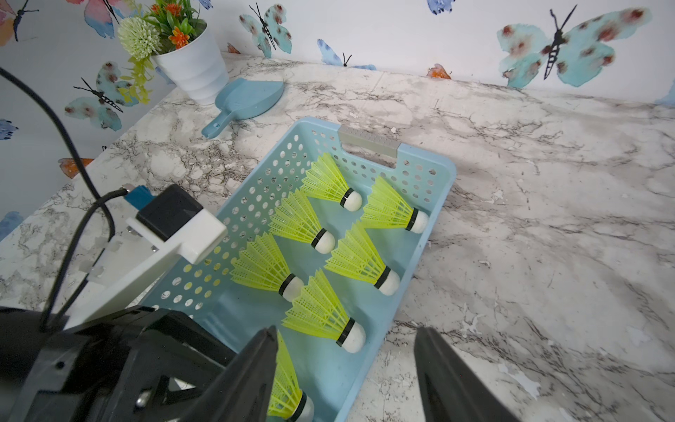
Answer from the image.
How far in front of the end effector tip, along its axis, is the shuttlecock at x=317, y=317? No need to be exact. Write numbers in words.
Eleven centimetres
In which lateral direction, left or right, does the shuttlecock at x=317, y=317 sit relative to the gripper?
Left
